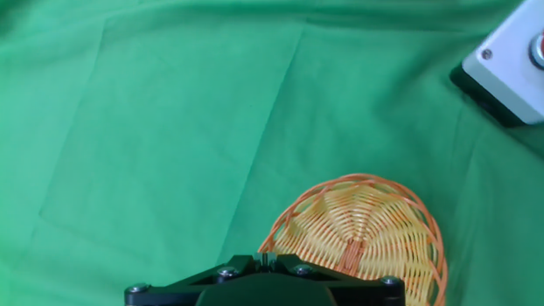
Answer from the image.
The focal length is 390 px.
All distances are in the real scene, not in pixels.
The vector from the spot at [453, 173] to the spot at [429, 222] has a length of 63 mm.
A straight line from the spot at [4, 117] to the spot at [13, 109] would be 12 mm long.
Along the camera's viewing axis, the spot at [453, 173] is 339 mm out.
From where the picture was taken, the spot at [223, 55] is about 370 mm away.
Between the spot at [4, 117] and the spot at [475, 192], the one that comes first in depth is the spot at [475, 192].
Seen from the camera, of the spot at [429, 222] and the spot at [53, 131] the further one is the spot at [53, 131].
